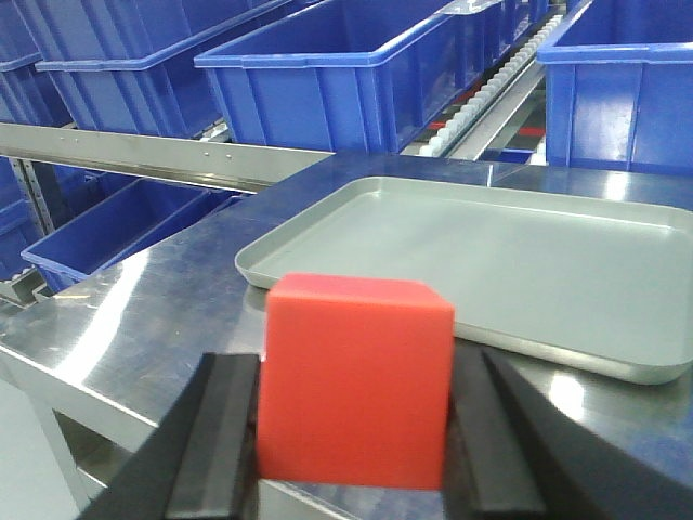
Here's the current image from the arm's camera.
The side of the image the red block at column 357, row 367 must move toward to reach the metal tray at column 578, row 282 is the right.
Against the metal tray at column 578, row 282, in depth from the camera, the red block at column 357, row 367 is closer.
